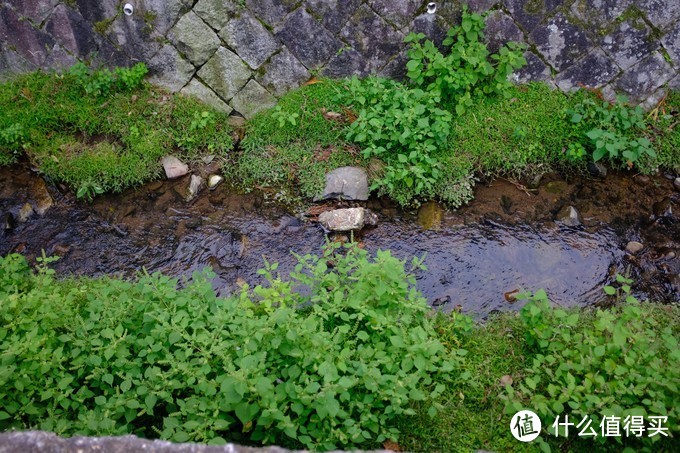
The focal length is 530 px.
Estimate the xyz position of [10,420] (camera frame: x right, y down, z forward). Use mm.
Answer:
(-1864, 1097, 3016)

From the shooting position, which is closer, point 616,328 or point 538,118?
point 616,328

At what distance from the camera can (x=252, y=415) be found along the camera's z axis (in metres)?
2.83

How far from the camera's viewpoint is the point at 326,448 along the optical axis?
287 cm

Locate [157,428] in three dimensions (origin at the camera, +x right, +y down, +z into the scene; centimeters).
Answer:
(-103, 114, 301)

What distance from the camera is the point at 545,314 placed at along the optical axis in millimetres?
3654

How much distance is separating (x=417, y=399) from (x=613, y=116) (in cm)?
366

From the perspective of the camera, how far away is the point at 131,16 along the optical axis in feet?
17.0

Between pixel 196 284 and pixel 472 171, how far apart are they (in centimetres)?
294

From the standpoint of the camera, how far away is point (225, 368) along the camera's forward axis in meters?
2.86

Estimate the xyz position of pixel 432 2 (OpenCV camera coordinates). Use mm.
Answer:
(878, -2127, 5062)

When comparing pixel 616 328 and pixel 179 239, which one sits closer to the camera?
pixel 616 328

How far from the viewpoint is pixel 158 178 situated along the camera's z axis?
538cm

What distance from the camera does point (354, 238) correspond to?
4.96 m

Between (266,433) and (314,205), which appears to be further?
(314,205)

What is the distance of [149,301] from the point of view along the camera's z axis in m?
3.45

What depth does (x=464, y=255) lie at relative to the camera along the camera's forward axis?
4.81 meters

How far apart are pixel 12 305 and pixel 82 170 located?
224cm

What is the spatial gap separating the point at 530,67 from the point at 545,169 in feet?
3.46

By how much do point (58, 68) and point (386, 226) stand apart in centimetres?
376

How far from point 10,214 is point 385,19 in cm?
407
